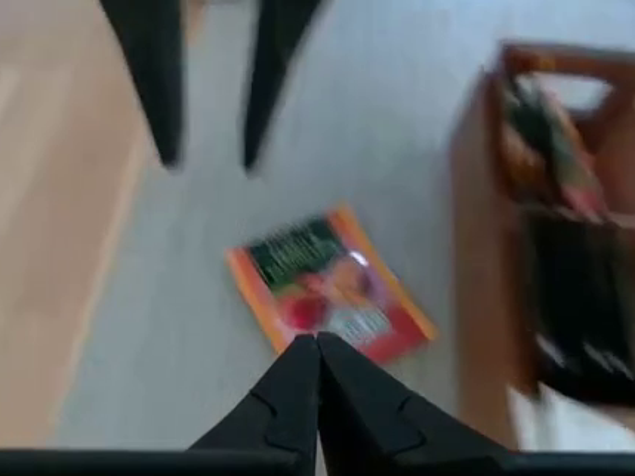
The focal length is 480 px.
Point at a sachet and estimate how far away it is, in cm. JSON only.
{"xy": [332, 284], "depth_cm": 21.8}
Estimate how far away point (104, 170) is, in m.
0.250
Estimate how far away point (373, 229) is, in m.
0.235
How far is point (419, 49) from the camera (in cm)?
30.9
